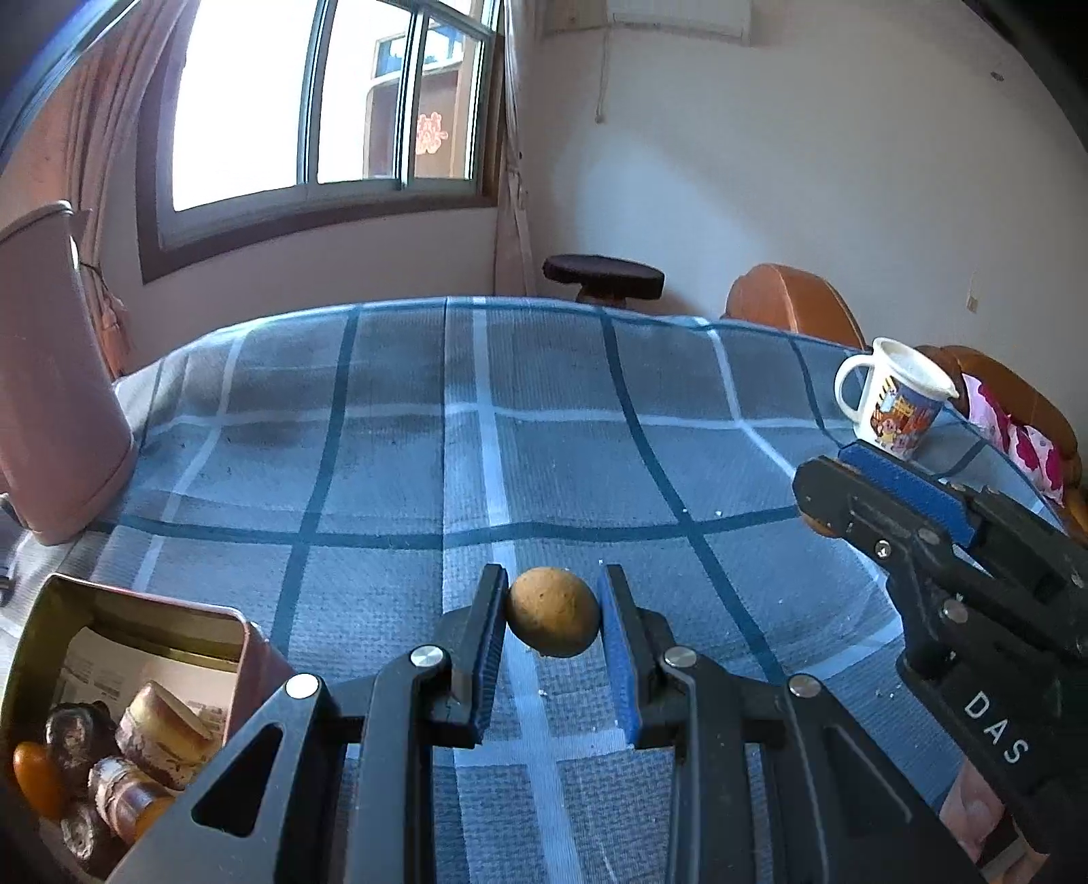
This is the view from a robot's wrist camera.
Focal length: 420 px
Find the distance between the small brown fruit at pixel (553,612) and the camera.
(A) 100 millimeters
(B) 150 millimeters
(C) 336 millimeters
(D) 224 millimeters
A
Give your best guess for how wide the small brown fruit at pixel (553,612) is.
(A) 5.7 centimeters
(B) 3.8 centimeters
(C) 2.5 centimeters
C
